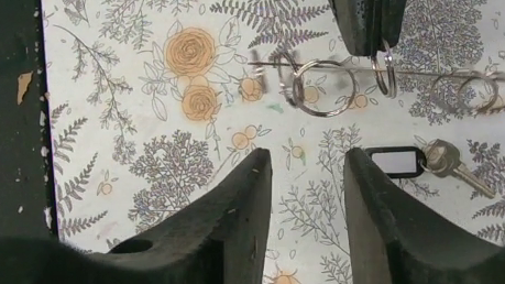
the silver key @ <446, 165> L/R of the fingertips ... right
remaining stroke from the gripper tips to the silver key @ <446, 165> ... 0.095 meters
